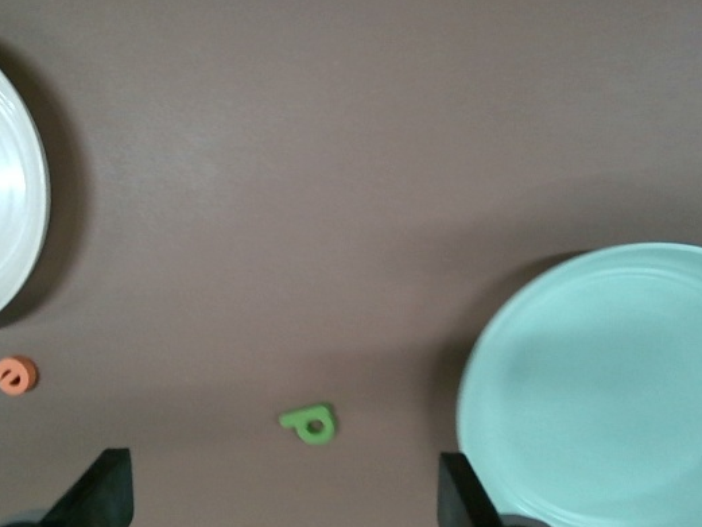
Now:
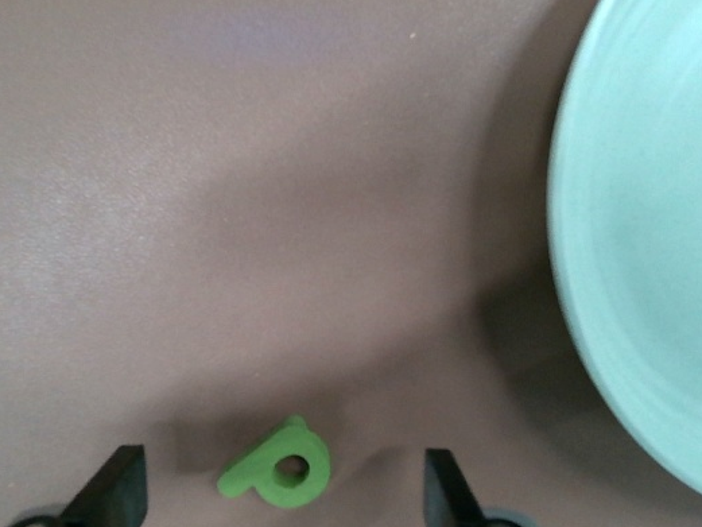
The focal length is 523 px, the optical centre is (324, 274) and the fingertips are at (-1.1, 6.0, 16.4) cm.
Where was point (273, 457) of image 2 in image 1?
[308, 417]
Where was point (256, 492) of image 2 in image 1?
[296, 430]
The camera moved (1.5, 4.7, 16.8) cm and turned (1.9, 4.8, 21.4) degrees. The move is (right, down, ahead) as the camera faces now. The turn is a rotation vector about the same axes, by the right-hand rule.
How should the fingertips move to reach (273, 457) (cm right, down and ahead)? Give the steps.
Match in image 1: (308, 417)
Lens distortion: small
Corrected for the turn = (308, 417) rotated by (-1.9, -4.8, -21.4) degrees = (322, 440)
Shift in x = 322 - 273 = 49 px
Pixels from centre = 322 - 324 = -2 px
Depth = (focal length × move right - pixels from centre × move ahead) / shift = (523 × 1.5 - (-2) × 16.8) / 49 = (784.5 - (-33.6)) / 49 = 818.1 / 49 = 16.7 cm
Right of the camera = (x - centre x) × depth / focal length = (273 - 324) × 16.7 / 523 = -1.6 cm
Down from the camera = (y - centre y) × depth / focal length = (457 - 274) × 16.7 / 523 = 5.8 cm
Offset = (right, down, depth) - fingertips = (-1.6, 5.8, 16.7) - (-1.1, 6.0, 16.4) = (-0.5, -0.2, 0.3) cm
Between the fingers? yes
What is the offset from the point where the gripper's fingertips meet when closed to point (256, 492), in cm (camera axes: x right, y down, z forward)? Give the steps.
Match in image 1: (296, 430)
Lens distortion: small
Corrected for the turn = (296, 430) rotated by (-1.9, -4.8, -21.4) degrees = (315, 457)
Shift in x = 315 - 256 = 59 px
Pixels from centre = 315 - 324 = -9 px
Depth = (focal length × move right - pixels from centre × move ahead) / shift = (523 × 1.5 - (-9) × 16.8) / 59 = (784.5 - (-151.2)) / 59 = 935.7 / 59 = 15.9 cm
Right of the camera = (x - centre x) × depth / focal length = (256 - 324) × 15.9 / 523 = -2.1 cm
Down from the camera = (y - centre y) × depth / focal length = (492 - 274) × 15.9 / 523 = 6.6 cm
Offset = (right, down, depth) - fingertips = (-2.1, 6.6, 15.9) - (-1.1, 6.0, 16.4) = (-1.0, 0.6, -0.5) cm
Between the fingers? yes
